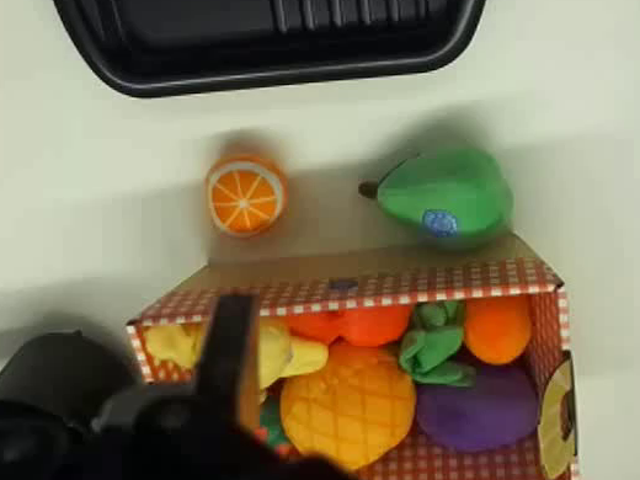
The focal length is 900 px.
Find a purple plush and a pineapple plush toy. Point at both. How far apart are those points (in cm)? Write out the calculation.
Purple plush: pixel (474, 419), depth ≈ 60.4 cm
Pineapple plush toy: pixel (348, 403), depth ≈ 59.2 cm
Offset in the image plane ≈ 8.5 cm
Depth offset = 60.4 − 59.2 = 1.2 cm
Total distance = √(offset in the image plane² + depth offset²) = √(8.5² + 1.2²) = 8.6 cm
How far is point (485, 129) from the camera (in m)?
0.577
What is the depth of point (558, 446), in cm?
54.0
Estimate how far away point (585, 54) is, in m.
0.547
